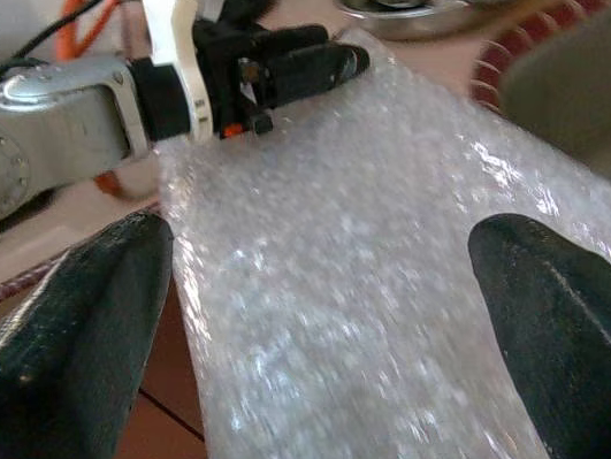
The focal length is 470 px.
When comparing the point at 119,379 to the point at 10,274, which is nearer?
the point at 119,379

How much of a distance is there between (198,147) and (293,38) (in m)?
0.094

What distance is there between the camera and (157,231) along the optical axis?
8.9 cm

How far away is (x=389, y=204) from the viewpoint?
19.7 cm

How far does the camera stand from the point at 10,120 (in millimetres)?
206

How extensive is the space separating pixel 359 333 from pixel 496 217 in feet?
0.256

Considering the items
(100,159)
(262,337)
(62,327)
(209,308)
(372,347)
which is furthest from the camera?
(100,159)

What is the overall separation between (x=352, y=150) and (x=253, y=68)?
7.2 cm

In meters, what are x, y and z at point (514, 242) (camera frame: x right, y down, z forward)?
(0.038, 0.002, 0.084)

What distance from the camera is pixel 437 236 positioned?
0.175 m

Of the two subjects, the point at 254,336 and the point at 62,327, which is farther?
the point at 254,336

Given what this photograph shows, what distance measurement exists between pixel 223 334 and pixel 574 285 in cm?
14.7

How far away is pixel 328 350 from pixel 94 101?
0.544 feet

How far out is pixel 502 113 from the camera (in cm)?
27.4

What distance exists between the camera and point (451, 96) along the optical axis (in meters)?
0.234

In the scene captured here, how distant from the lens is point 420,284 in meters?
0.163

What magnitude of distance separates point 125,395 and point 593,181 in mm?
166

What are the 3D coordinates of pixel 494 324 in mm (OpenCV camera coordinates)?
(37, 19, 93)

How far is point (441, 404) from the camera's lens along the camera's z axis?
13.3 cm

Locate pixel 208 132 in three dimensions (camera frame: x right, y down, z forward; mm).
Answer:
(-54, -54, 253)

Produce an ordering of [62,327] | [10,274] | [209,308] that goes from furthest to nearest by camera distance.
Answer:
[10,274]
[209,308]
[62,327]

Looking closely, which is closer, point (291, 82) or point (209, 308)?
point (209, 308)

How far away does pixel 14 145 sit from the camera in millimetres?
210
